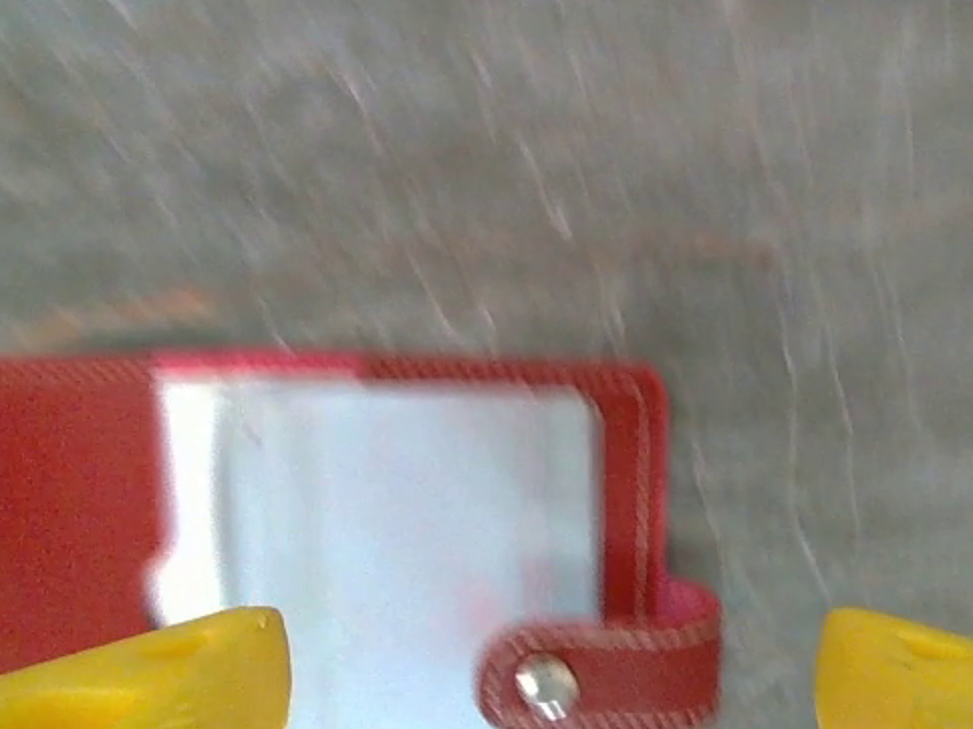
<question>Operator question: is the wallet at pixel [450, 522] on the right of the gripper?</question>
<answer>no</answer>
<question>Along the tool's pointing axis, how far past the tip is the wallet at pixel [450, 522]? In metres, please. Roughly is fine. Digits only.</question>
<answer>0.05</answer>
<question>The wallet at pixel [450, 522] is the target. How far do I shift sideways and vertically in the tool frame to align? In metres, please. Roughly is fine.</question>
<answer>left by 0.02 / down by 0.02</answer>
